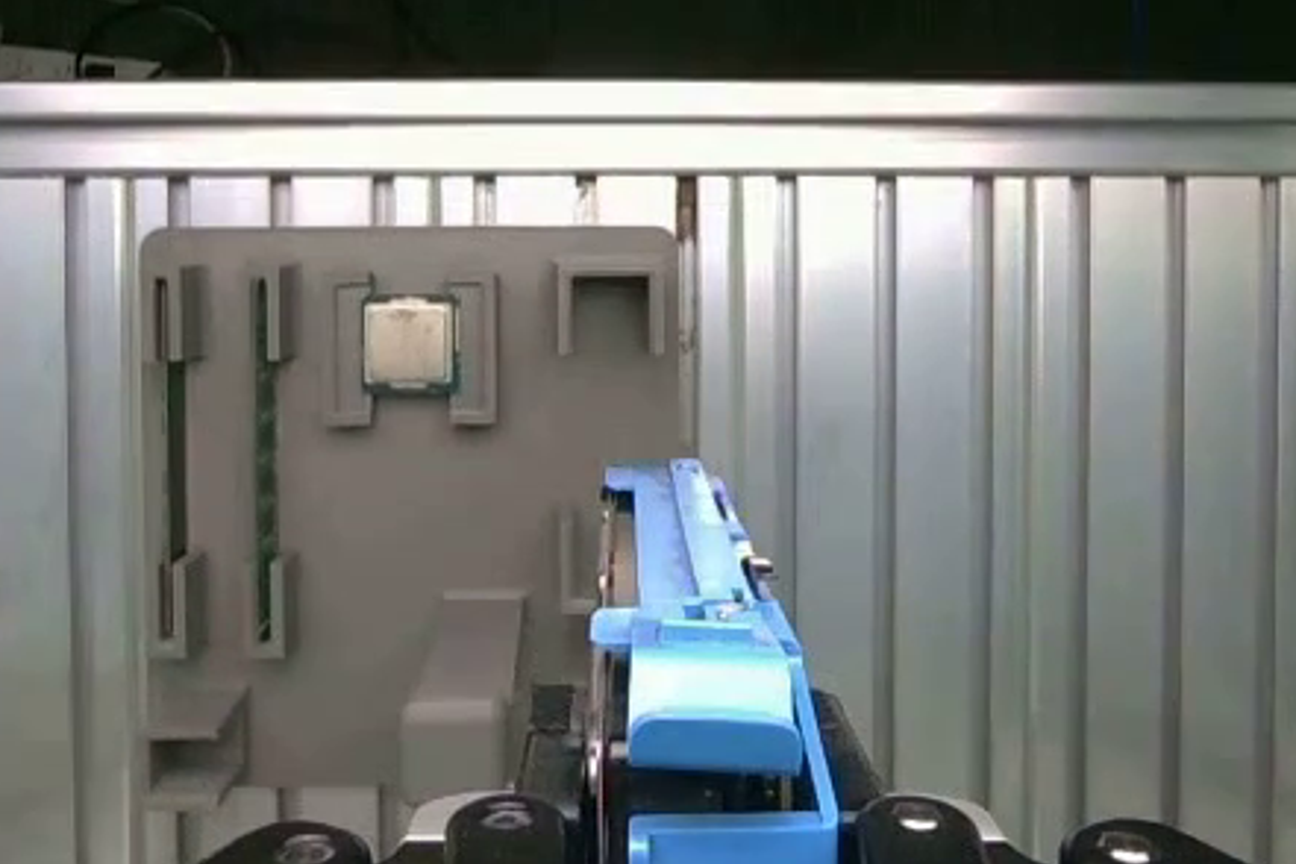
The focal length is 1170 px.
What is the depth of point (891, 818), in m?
0.110
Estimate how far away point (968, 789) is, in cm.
47.0
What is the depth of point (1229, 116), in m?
0.465
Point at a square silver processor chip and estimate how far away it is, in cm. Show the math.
Position in the image: (407, 327)
Endpoints: (411, 298), (411, 392)
Span in pixels = 392 - 298 = 94 px
Actual span ≈ 3.5 cm
Depth = focal length * actual span / span in pixels = 1170 * 3.5 / 94 = 43.6 cm
